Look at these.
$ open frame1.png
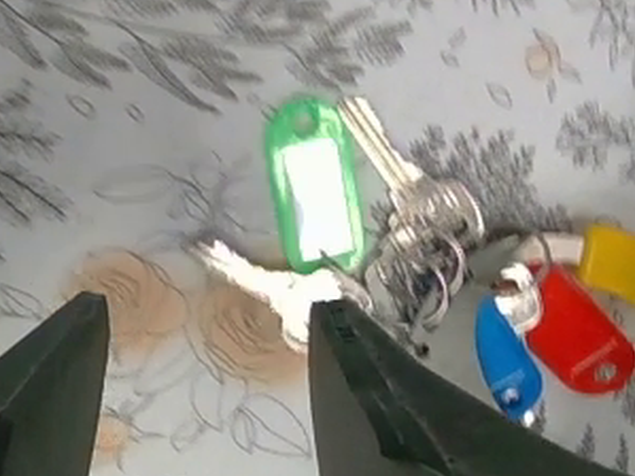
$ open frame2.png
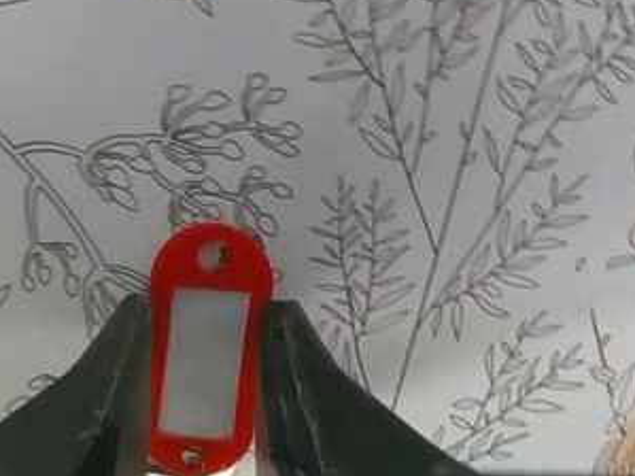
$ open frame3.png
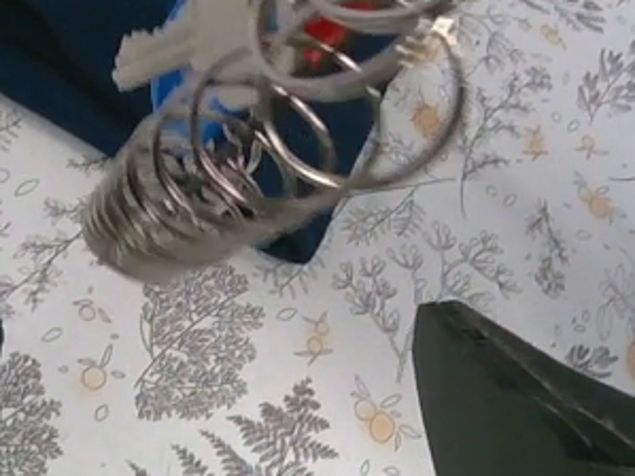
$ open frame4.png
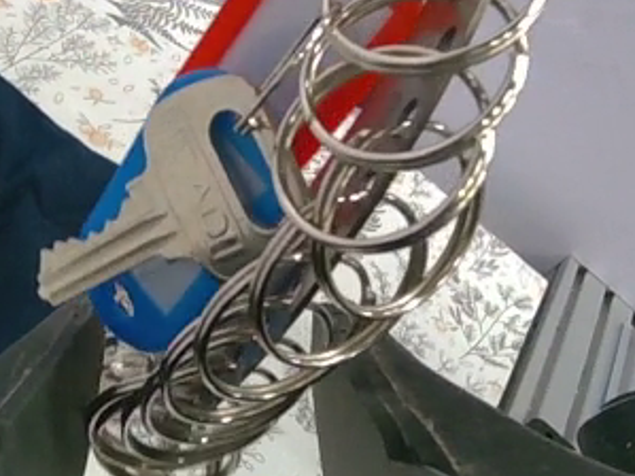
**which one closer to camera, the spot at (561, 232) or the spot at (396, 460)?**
The spot at (396, 460)

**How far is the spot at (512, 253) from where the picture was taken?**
69.8cm

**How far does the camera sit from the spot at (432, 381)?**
10.5cm

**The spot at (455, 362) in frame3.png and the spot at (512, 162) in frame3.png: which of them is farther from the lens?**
The spot at (512, 162) in frame3.png

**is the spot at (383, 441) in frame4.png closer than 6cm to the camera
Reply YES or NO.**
NO

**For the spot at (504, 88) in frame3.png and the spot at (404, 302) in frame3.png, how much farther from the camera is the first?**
9.3cm

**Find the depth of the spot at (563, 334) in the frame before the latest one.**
41.7cm

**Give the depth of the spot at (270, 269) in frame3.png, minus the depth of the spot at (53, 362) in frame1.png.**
25.4cm

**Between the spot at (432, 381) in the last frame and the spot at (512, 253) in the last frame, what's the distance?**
61.0cm

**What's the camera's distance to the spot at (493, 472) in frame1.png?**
7.6cm

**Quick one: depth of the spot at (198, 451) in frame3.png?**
31.1cm

